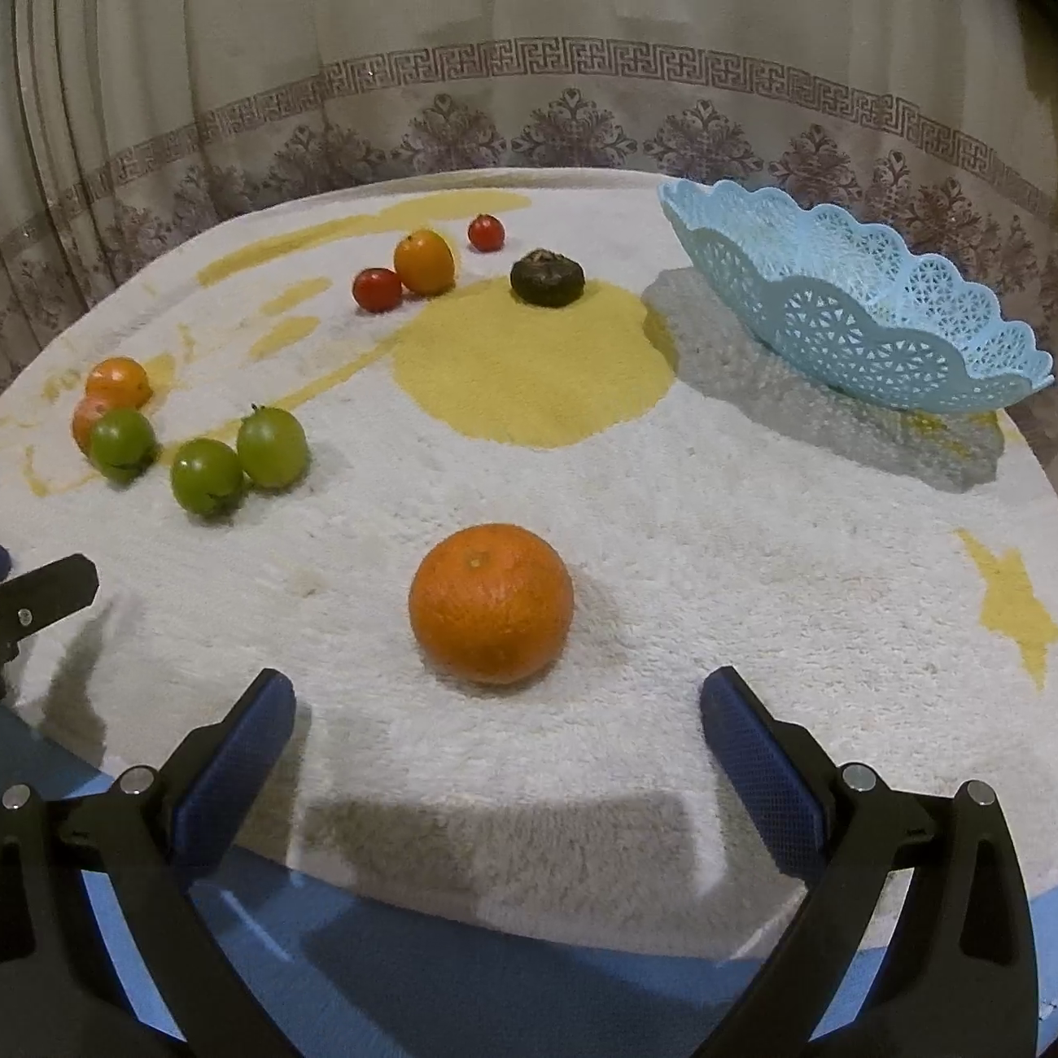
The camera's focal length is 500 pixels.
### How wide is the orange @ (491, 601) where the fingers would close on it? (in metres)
0.037 metres.

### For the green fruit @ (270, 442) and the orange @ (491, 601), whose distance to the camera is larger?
The green fruit.

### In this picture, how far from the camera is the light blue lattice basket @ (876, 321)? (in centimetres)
10.9 centimetres.

